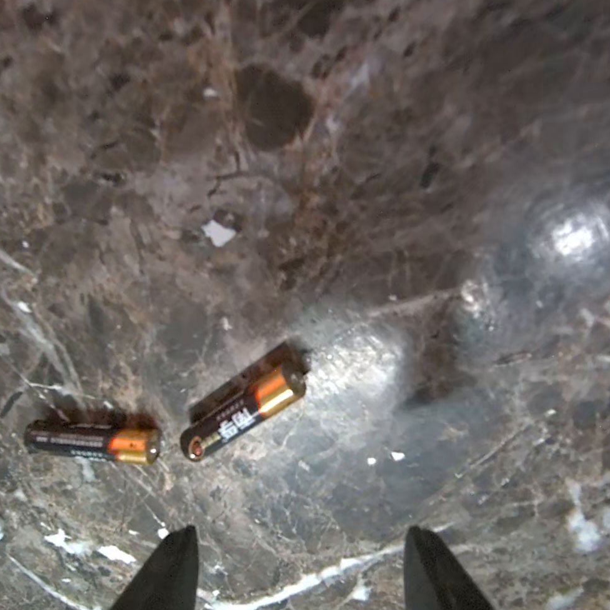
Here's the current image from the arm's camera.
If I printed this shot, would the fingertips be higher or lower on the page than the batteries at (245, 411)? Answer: Lower
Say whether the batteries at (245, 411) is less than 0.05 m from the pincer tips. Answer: Yep
